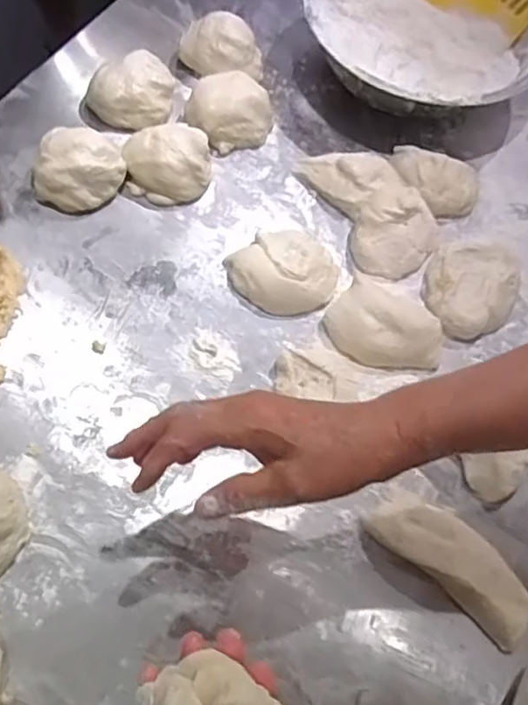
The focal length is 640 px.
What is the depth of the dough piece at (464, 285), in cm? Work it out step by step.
Edge pixels: (470, 240), (470, 341)
Actual span ≈ 10.3 cm
Span in the image = 341 - 240 = 101 px
Distance = focal length · actual span / span in the image = 640 · 10.3 / 101 = 65.3 cm
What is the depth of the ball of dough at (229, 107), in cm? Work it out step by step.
Edge pixels: (184, 112), (273, 113)
Actual span ≈ 10.2 cm
Span in the image = √((273 - 184)² + (113 - 112)²) = 89 px
Distance = focal length · actual span / span in the image = 640 · 10.2 / 89 = 73.3 cm
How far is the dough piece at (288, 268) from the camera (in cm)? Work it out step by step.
Edge pixels: (225, 270), (340, 270)
Actual span ≈ 11.7 cm
Span in the image = 340 - 225 = 115 px
Distance = focal length · actual span / span in the image = 640 · 11.7 / 115 = 65.1 cm
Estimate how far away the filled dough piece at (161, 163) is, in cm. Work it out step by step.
Edge pixels: (122, 155), (210, 155)
Actual span ≈ 9.6 cm
Span in the image = 210 - 122 = 88 px
Distance = focal length · actual span / span in the image = 640 · 9.6 / 88 = 69.8 cm
